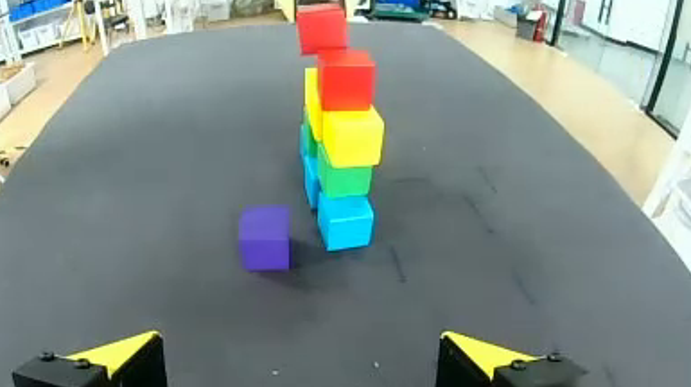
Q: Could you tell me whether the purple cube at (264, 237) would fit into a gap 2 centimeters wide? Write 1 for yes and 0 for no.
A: 0
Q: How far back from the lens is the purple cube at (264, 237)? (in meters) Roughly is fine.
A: 0.23 meters.
